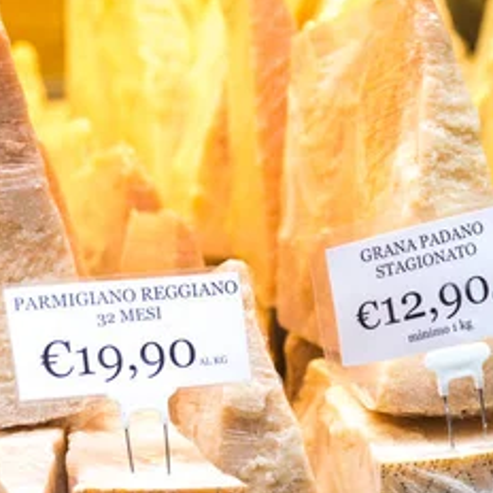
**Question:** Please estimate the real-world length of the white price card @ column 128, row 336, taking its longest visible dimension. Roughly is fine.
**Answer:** Roughly 10cm at its longest.

